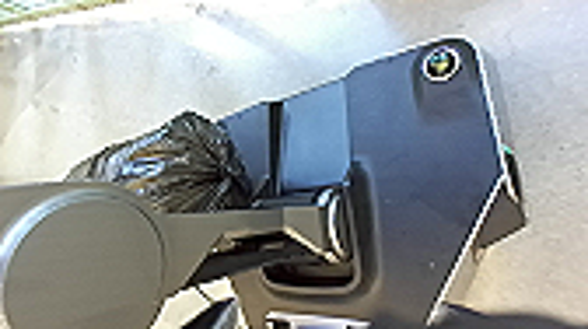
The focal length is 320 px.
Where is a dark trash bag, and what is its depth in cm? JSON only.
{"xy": [180, 166], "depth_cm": 46.9}
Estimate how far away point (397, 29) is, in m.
0.829
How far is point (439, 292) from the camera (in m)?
0.460
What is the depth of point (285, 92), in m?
1.017
